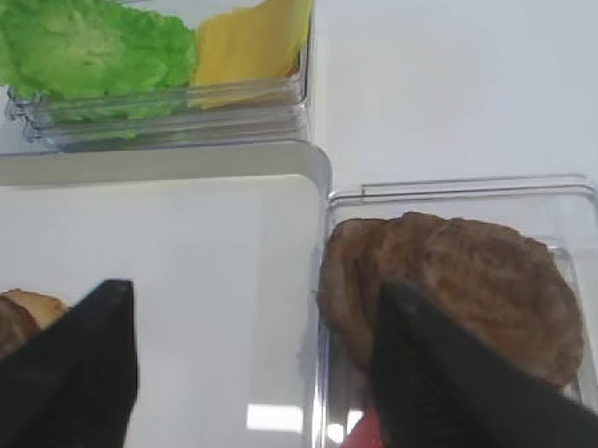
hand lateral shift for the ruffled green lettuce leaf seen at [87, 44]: left: 0.118 m
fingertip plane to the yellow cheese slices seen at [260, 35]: 0.351 m
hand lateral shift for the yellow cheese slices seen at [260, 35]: right: 0.005 m
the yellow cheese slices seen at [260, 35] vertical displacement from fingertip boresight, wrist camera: up: 0.005 m
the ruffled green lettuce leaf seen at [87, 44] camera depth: 0.465 m
